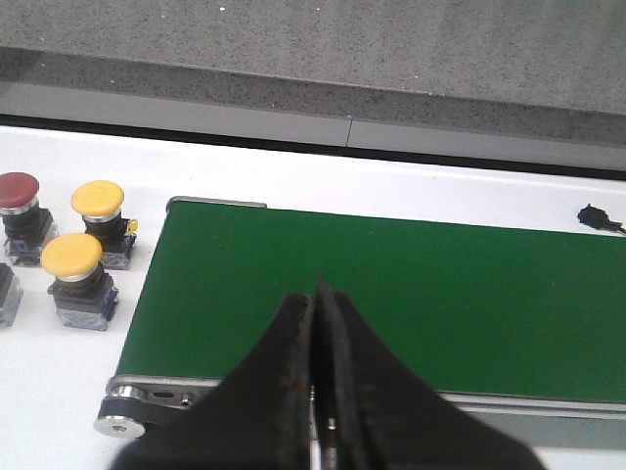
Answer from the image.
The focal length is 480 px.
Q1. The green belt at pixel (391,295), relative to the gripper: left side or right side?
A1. right

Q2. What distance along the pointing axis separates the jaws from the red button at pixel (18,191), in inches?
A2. 10.1 inches

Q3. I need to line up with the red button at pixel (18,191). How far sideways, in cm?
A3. left: 21.9 centimeters

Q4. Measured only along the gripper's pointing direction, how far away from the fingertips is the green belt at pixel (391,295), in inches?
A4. 8.1 inches

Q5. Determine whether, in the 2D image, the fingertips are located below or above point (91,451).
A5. above

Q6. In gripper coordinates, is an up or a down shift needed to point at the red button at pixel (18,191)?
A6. down

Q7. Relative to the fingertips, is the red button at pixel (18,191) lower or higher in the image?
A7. higher

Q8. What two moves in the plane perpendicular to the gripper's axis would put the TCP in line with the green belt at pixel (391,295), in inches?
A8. right: 2.3 inches and down: 4.1 inches

